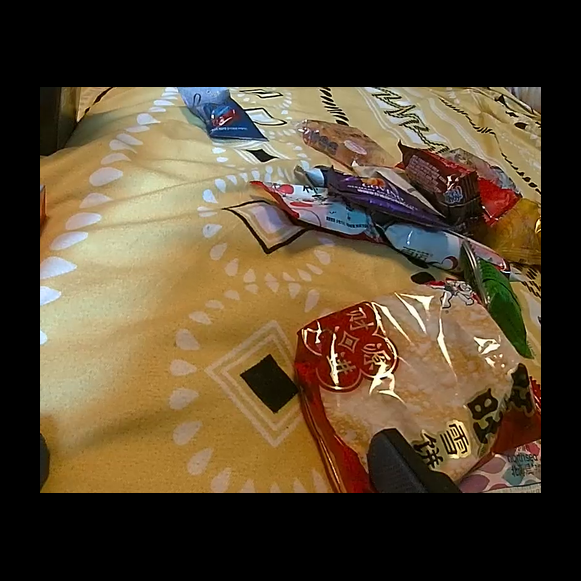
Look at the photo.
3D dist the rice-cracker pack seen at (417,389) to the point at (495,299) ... 9 cm
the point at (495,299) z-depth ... 18 cm
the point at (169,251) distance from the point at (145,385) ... 7 cm
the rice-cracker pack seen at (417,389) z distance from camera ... 12 cm
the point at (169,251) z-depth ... 16 cm
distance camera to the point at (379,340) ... 13 cm
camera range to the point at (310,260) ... 18 cm
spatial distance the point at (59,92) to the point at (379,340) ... 23 cm
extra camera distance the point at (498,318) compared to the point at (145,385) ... 7 cm
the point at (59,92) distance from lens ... 18 cm
